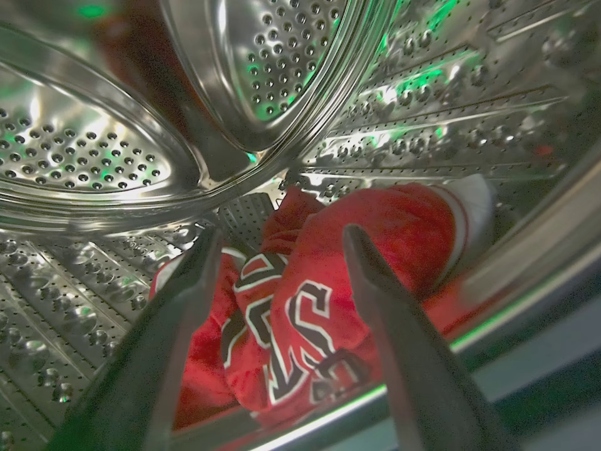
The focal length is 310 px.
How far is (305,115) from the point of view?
1.153ft

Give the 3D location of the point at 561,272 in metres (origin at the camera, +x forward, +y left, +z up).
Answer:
(0.113, -0.093, -0.017)

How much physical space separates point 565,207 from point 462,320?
6.0 cm

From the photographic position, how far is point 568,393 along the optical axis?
0.107 meters

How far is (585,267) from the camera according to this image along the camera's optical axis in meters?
0.108

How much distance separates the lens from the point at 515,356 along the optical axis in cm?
12.0

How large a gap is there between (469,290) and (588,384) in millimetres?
49

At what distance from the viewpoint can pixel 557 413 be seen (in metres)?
0.108

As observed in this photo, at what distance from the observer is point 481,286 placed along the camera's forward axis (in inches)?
5.42

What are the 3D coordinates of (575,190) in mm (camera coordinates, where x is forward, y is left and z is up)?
(119, -104, 13)

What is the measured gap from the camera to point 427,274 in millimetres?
161

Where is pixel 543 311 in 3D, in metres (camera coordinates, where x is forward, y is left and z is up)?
(0.116, -0.089, -0.031)

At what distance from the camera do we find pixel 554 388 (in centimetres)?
11.0

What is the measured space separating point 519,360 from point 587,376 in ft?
0.066

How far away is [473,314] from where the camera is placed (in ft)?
0.438
